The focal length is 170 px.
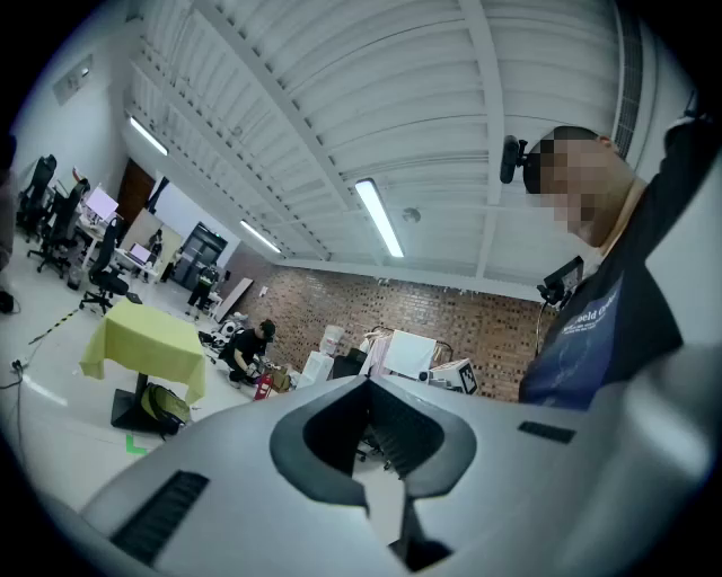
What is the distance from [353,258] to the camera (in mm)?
3661

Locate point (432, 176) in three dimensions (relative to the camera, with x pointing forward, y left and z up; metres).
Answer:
(1.511, -0.710, 1.186)

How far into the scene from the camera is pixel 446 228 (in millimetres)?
2073

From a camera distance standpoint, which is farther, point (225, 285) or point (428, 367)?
point (225, 285)

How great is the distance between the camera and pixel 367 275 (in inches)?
128.70

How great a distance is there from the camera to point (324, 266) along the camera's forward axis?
398.2cm

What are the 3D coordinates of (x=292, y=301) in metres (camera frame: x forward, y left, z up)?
(3.916, 1.723, -0.279)

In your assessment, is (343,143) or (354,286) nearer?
(343,143)

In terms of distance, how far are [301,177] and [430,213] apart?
1.866 meters

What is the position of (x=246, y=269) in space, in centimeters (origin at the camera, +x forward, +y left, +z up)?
(615.4, 483.0, 82.5)

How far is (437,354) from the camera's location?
206.0 cm

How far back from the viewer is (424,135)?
116.6cm

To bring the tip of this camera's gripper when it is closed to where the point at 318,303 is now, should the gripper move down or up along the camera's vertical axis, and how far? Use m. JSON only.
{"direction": "down", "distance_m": 0.238}

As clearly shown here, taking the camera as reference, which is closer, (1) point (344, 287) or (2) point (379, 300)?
(2) point (379, 300)

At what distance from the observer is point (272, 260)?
5083 mm

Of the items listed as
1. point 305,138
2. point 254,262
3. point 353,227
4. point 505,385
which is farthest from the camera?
point 254,262

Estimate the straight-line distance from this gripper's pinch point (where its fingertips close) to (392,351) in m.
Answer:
2.061

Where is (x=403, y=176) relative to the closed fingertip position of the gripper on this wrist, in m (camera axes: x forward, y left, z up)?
(1.539, -0.421, 1.308)

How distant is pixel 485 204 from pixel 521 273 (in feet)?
4.398

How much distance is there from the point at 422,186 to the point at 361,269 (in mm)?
2005

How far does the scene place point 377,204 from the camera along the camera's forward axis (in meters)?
1.624

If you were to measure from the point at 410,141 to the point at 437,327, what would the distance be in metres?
2.278

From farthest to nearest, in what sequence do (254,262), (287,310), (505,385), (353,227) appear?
(254,262) > (287,310) > (353,227) > (505,385)

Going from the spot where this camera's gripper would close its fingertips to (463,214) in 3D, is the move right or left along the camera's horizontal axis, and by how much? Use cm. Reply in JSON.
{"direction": "right", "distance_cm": 116.8}

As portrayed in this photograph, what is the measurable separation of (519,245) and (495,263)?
1.632 ft

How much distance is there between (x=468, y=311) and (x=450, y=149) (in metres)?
2.013

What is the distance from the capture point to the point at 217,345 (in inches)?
100.26
